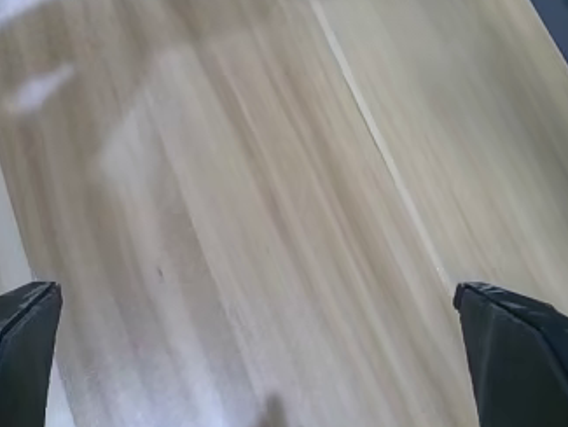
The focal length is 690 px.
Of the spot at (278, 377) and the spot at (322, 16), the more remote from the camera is the spot at (322, 16).
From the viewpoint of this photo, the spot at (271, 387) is 0.22 m away.
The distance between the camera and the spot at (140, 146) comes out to 0.25 m.
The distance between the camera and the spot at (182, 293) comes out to 0.23 m.
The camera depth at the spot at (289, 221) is 0.25 m.
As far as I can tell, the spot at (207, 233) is 0.24 m from the camera.
